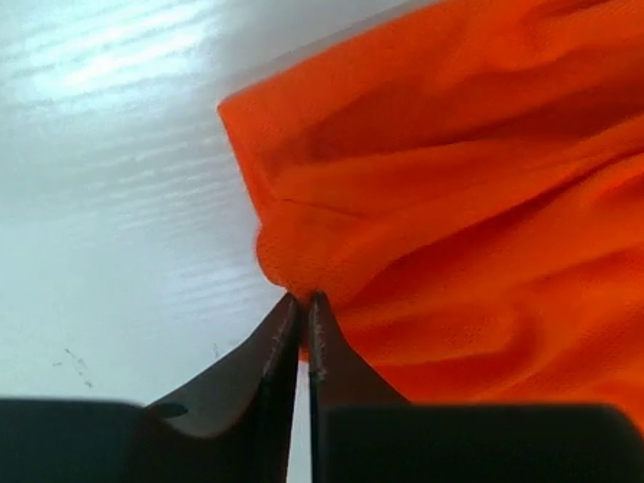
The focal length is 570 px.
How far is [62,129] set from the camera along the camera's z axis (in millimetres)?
178

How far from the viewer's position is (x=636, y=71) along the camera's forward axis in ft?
0.570

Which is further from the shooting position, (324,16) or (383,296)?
(383,296)

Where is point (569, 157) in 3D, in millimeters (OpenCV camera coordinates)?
(78, -26, 176)

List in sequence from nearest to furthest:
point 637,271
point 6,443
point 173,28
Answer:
point 6,443, point 173,28, point 637,271

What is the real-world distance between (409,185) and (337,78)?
0.133 ft

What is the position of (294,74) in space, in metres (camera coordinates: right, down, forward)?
(-0.008, -0.051, 0.171)

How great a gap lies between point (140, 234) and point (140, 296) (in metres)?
0.025

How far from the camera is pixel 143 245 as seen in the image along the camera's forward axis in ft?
0.653

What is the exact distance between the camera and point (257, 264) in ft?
0.673

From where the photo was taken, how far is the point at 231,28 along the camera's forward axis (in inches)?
6.61

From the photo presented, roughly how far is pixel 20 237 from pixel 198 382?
13.7 cm

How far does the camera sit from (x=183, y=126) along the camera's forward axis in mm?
181

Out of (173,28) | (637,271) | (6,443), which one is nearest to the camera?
(6,443)

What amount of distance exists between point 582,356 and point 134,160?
0.563 ft

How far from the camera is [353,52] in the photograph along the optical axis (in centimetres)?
16.8

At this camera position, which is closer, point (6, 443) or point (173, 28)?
point (6, 443)

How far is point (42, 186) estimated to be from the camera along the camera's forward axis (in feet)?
0.613

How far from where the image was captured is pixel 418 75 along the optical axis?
17.2 cm

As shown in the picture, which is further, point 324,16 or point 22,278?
point 22,278

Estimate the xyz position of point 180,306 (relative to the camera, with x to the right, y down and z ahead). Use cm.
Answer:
(-5.3, 2.4, 21.1)

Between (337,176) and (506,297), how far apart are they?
73 millimetres
